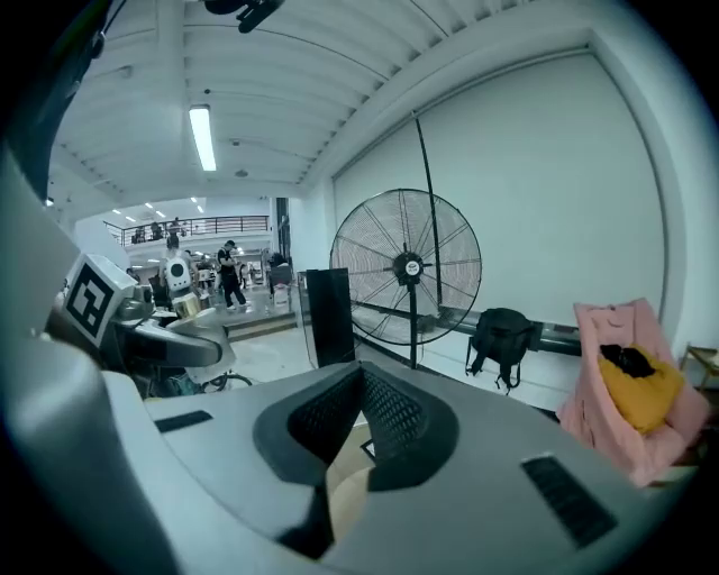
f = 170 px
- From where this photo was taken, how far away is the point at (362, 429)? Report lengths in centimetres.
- 56.1 centimetres
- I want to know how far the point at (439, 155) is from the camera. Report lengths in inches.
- 51.0 inches
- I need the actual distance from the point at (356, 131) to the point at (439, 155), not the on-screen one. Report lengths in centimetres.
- 115.8 centimetres
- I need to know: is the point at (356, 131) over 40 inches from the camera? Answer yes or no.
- Yes
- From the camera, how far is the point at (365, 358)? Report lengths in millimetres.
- 1902 millimetres
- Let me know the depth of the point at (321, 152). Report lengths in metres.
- 2.467 metres
